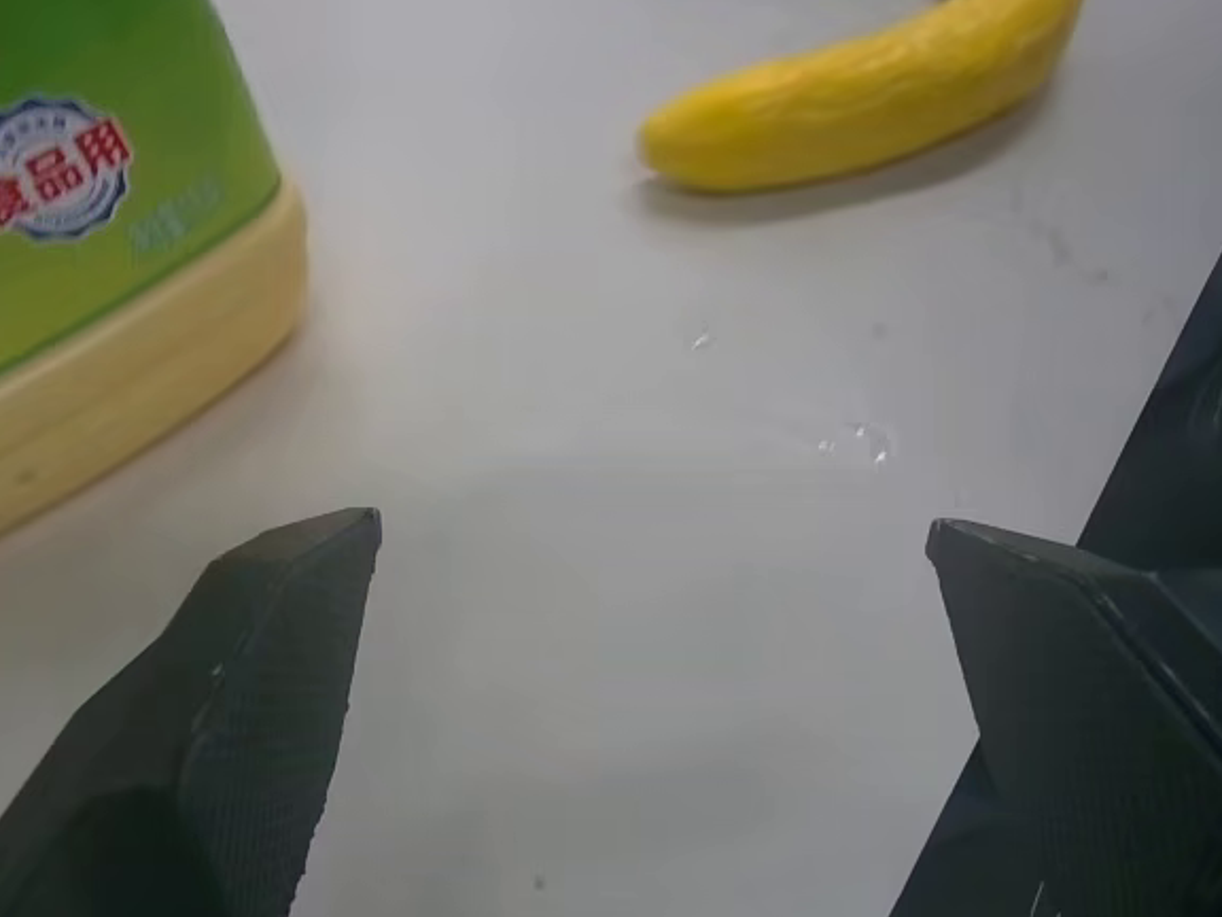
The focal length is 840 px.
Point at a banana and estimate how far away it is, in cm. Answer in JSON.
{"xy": [849, 107], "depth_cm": 21.2}
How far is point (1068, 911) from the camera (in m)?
0.069
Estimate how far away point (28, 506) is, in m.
0.177
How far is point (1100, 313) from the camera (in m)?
0.200
